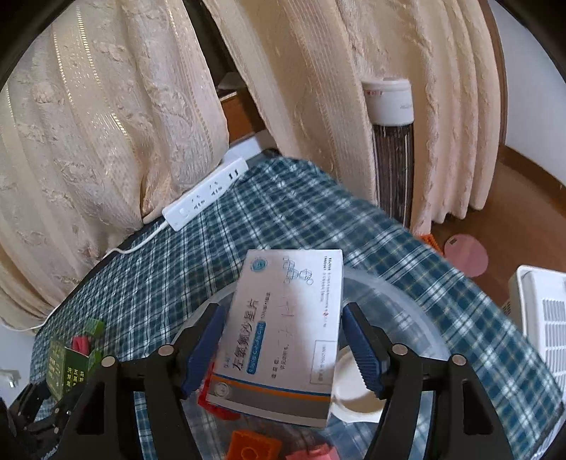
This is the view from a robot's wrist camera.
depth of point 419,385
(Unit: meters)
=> 0.05 meters.
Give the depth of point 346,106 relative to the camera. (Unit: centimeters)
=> 32 centimeters.
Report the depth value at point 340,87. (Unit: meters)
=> 0.29 meters.
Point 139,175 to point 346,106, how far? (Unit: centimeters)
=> 42 centimeters.
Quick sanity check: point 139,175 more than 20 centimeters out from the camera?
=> Yes.
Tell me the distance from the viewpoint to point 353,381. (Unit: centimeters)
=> 11 centimeters.
